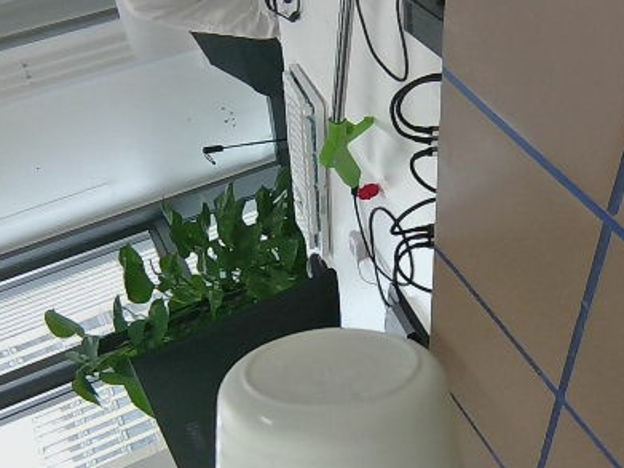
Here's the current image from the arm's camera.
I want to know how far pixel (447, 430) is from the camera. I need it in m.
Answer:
0.222m
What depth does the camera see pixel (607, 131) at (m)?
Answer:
0.510m
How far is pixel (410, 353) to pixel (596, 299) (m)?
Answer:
0.412m
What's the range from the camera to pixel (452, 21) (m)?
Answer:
0.651m
